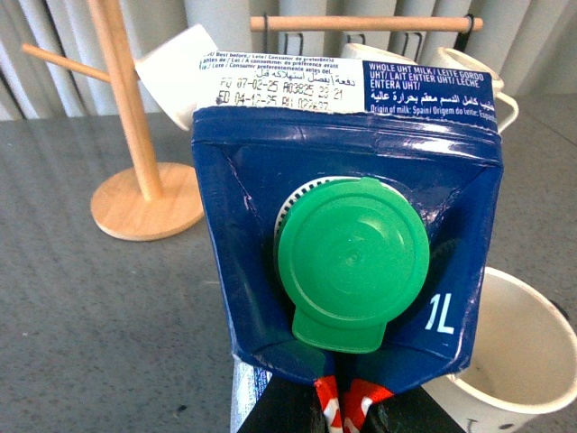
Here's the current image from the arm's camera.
The green cap @ (349, 262) measures 1 inch across.
